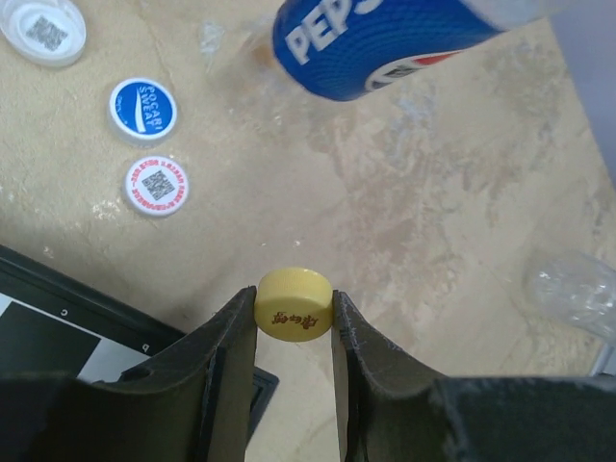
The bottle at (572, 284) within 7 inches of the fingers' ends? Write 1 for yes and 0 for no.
0
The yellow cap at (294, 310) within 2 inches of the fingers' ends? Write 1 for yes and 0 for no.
1
